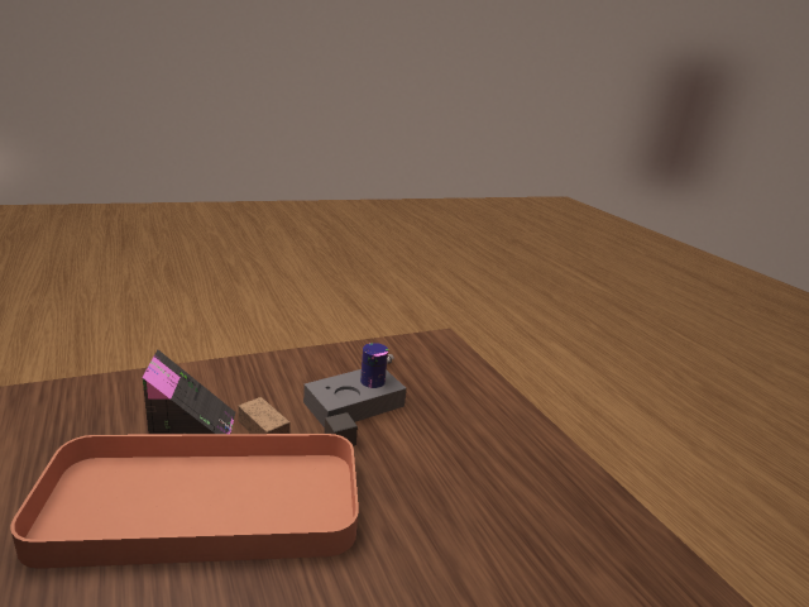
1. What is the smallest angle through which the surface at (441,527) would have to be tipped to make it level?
0 deg
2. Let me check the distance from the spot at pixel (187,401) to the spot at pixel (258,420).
95 mm
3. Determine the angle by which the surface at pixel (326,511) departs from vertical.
90 deg
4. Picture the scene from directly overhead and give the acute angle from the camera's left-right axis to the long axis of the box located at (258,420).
46 deg
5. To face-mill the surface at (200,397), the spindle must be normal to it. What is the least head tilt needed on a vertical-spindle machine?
46 deg
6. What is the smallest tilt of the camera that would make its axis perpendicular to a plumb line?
24 deg
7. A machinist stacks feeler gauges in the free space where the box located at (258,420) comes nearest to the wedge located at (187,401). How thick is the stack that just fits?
7 mm
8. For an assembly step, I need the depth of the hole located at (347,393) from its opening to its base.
6 mm
